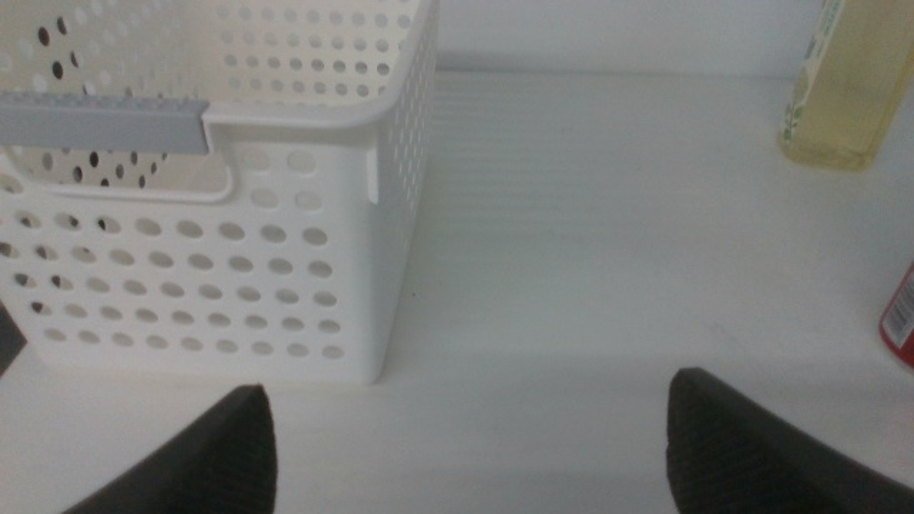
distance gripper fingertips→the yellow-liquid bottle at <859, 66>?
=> The Euclidean distance from the gripper fingertips to the yellow-liquid bottle at <859, 66> is 44.1 centimeters.
